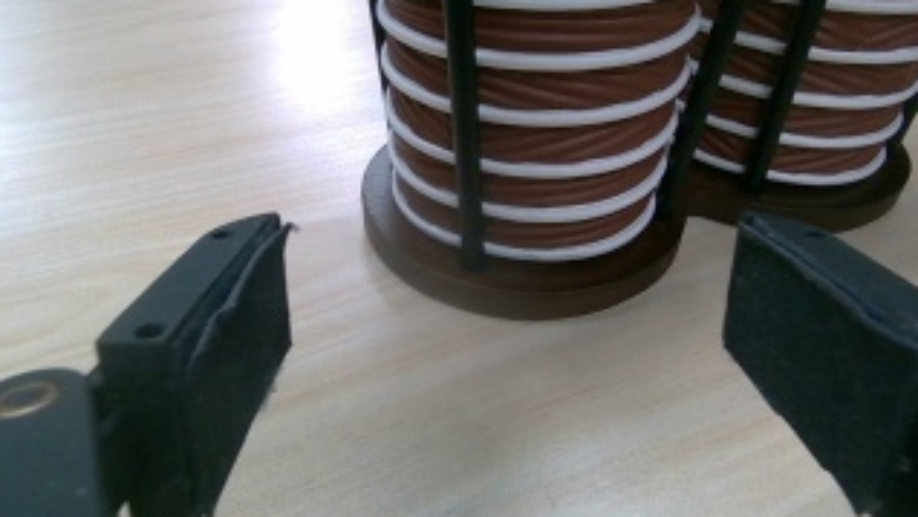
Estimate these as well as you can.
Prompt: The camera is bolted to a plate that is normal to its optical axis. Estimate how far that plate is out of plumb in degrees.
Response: 41°

